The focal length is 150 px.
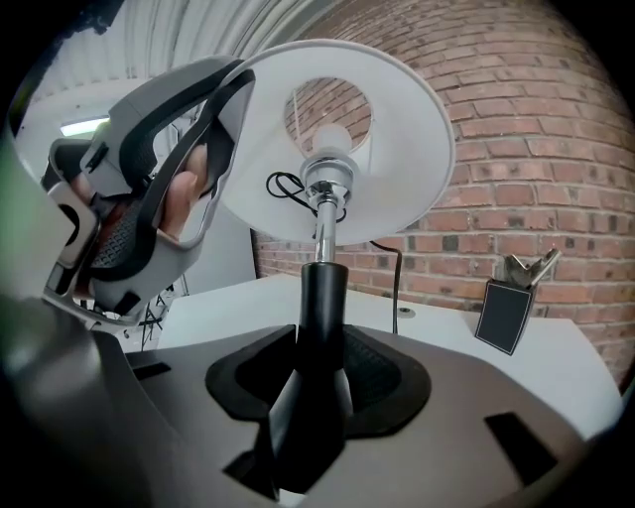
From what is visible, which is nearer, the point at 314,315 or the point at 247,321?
the point at 314,315

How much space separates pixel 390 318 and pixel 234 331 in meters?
0.39

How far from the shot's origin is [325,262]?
10.2cm

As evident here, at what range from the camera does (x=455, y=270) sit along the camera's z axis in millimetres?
309

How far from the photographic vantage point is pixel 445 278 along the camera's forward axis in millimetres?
329

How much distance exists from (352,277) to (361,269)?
0.05m

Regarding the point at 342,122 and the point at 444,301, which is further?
the point at 342,122

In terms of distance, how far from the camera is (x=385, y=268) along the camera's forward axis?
456 mm

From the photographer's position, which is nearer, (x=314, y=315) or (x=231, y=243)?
(x=314, y=315)

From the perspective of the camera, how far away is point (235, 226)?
0.98 m

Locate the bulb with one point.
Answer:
[332, 139]

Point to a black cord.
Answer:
(398, 283)

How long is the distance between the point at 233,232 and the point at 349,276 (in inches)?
33.60

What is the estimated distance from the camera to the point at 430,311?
324 mm

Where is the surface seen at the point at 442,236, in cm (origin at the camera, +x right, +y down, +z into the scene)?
(32.4, -4.1, 32.7)

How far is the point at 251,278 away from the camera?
107.5cm

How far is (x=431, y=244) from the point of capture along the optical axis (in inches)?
13.80

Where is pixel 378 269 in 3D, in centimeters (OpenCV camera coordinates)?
(19.9, 5.7, 47.3)

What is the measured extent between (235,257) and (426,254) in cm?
108.0
